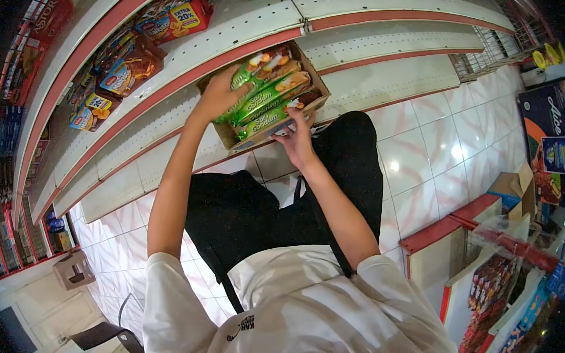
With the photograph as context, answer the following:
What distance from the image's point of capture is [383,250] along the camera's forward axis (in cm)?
98.0

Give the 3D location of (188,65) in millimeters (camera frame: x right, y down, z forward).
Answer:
(-163, -193, 286)

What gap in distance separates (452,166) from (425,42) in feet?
2.645

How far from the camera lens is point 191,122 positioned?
12.45 inches

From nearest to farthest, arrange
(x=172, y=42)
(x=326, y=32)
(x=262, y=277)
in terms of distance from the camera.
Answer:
(x=172, y=42)
(x=262, y=277)
(x=326, y=32)

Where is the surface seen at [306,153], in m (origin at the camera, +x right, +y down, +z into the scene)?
(0.050, -0.048, 0.411)

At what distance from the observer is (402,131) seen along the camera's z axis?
895mm

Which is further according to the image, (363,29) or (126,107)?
(363,29)

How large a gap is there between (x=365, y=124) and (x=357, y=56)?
210 mm

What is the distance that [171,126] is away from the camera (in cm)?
54.6

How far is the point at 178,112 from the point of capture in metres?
0.535

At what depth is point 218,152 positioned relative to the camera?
33.38 inches

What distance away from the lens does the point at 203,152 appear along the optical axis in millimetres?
828

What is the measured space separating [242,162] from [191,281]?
0.776 meters

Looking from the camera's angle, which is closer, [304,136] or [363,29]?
[304,136]

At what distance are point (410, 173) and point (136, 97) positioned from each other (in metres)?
1.141

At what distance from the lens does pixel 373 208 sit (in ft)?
1.563

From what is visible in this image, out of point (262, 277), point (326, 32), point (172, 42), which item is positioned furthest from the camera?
point (326, 32)

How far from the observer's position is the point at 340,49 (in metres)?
0.476

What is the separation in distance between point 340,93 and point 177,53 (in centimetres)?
65.4

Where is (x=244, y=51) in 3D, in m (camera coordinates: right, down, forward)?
(-0.064, -0.213, 0.293)

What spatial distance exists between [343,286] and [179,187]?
0.327 metres

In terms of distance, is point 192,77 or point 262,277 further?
point 262,277
